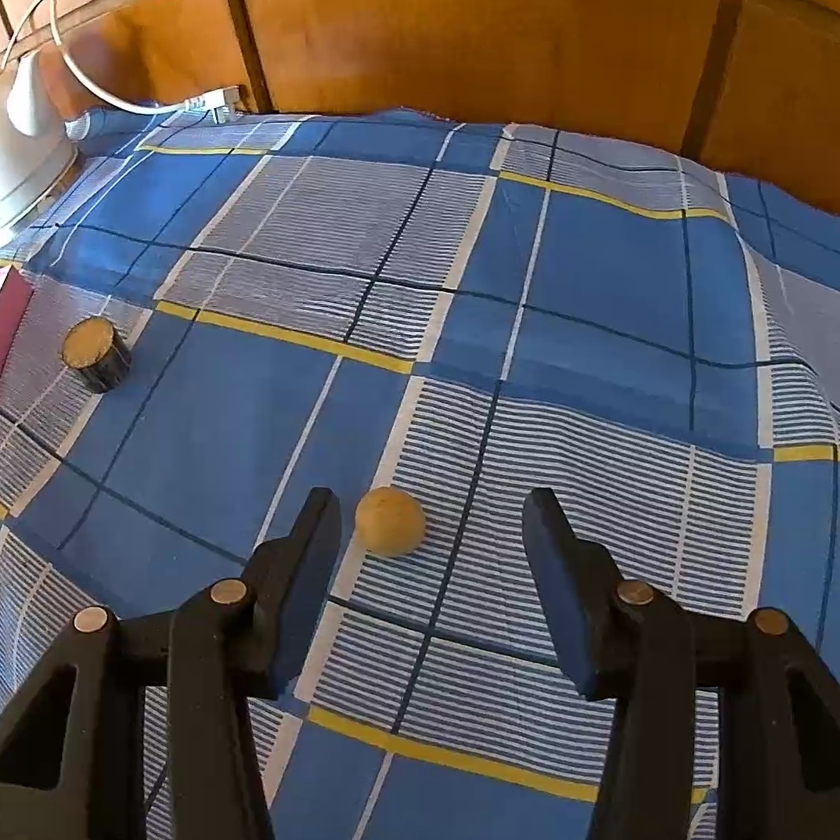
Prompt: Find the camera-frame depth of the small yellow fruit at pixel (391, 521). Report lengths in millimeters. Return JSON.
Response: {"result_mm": 168}

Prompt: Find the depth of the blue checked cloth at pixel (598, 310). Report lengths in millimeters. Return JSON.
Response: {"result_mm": 234}

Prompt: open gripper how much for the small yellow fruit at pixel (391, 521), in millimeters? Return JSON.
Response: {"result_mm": 27}

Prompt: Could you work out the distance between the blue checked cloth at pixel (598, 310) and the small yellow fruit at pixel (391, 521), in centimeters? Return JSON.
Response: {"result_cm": 14.7}

